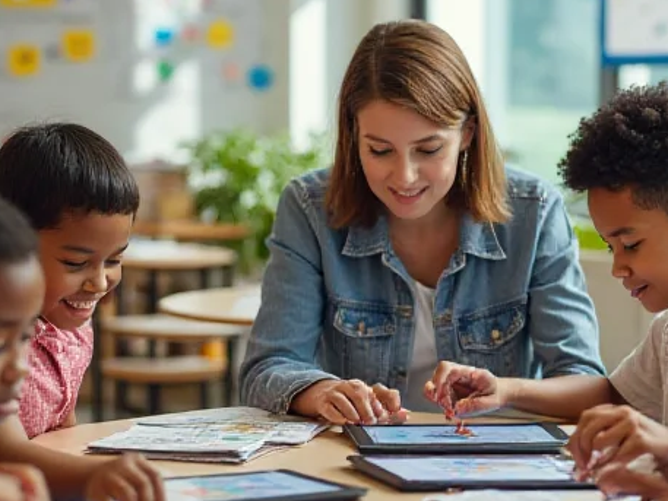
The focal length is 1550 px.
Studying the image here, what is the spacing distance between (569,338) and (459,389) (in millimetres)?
322

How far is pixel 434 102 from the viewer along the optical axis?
250 cm

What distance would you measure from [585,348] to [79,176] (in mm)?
904

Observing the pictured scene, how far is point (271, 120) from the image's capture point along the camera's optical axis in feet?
25.3

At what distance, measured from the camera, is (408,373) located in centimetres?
260

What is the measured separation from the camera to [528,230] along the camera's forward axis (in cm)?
260

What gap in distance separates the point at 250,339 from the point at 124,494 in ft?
3.23

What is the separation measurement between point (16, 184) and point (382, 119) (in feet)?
2.08

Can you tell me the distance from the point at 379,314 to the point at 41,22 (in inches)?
215

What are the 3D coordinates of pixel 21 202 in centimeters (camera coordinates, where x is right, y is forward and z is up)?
(-43, 215, 7)

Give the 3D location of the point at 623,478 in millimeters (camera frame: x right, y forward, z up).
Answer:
(315, 1679, -248)

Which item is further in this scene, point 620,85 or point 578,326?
point 620,85

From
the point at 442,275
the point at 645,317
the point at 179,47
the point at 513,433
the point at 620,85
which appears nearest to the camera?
the point at 513,433

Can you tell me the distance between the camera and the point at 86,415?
6821mm

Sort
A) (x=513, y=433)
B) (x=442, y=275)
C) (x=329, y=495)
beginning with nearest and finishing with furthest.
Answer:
(x=329, y=495) < (x=513, y=433) < (x=442, y=275)

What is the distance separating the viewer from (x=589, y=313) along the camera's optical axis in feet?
8.55

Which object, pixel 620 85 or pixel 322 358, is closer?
pixel 322 358

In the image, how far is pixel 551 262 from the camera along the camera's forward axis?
8.54ft

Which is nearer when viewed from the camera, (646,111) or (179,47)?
(646,111)

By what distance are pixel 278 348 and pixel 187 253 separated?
12.0 feet

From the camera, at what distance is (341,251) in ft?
8.54

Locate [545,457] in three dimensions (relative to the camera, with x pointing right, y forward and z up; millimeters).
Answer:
(278, 2019, -272)

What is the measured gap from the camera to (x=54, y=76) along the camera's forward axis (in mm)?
7685
